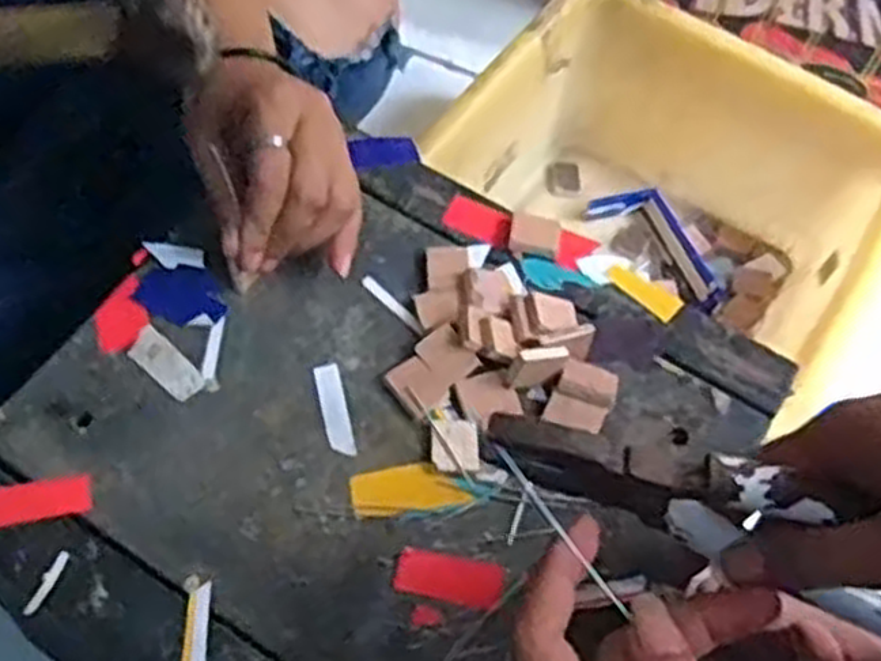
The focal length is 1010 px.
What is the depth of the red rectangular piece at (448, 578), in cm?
39.6
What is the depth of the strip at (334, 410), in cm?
43.8
